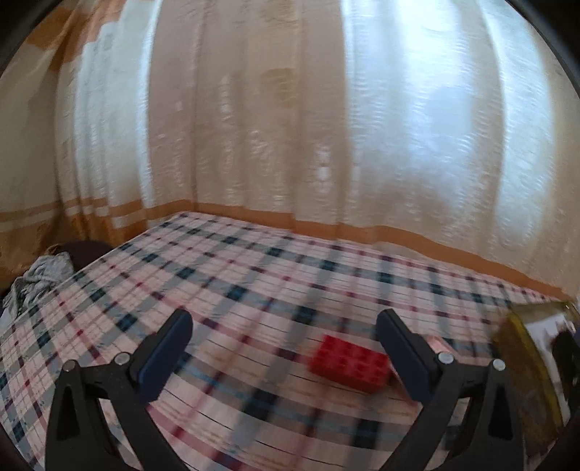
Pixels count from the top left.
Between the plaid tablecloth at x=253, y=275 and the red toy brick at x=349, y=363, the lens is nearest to the red toy brick.
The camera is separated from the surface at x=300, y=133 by 12.3 inches.
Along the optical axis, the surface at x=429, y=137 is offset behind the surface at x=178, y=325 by 7.0 inches.
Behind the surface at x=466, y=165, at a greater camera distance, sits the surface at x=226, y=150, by 5.6 inches.
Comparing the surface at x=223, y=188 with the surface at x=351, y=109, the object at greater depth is the surface at x=223, y=188.
